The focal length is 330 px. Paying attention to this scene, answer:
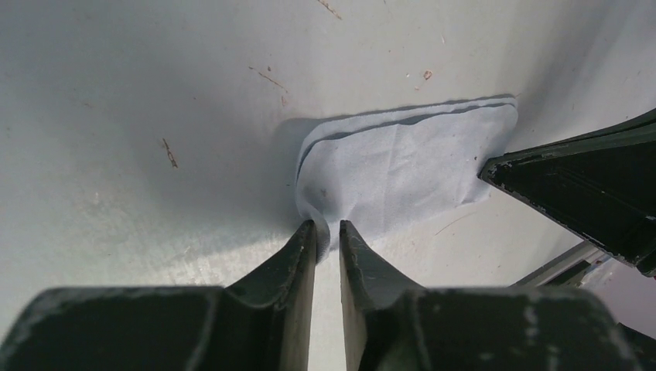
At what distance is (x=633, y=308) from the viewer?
0.61 meters

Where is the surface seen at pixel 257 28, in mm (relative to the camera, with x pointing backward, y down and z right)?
(-98, -47, -21)

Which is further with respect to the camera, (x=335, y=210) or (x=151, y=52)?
(x=335, y=210)

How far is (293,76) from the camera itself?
11.1 centimetres

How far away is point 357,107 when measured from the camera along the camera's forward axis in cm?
13.1

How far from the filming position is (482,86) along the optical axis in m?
0.16

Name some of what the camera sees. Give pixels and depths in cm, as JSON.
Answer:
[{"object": "cloth", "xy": [402, 166], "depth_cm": 16.0}]

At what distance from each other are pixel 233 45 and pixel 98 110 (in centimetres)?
4.1

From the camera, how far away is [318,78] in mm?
116

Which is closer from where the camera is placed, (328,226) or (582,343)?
(582,343)

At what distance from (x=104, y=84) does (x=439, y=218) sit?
180 millimetres

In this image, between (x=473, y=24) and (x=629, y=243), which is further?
(x=629, y=243)

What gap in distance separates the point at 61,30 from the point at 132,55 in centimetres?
1.5

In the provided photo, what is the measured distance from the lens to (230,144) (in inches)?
4.40

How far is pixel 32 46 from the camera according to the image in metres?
0.07

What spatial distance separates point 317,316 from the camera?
0.20 meters

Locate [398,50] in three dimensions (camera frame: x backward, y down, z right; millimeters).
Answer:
(-127, -52, 26)

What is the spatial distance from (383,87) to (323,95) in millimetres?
27
